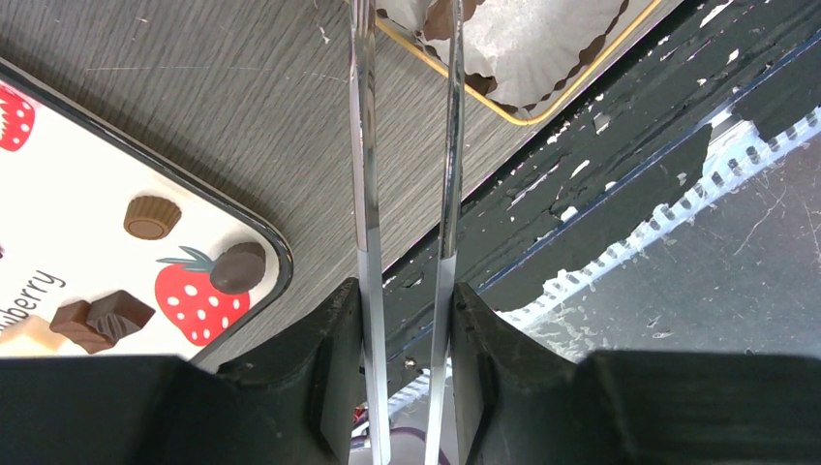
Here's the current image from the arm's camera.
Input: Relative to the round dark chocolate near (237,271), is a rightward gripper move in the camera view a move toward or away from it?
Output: away from
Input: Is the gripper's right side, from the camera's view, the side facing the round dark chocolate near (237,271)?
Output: no
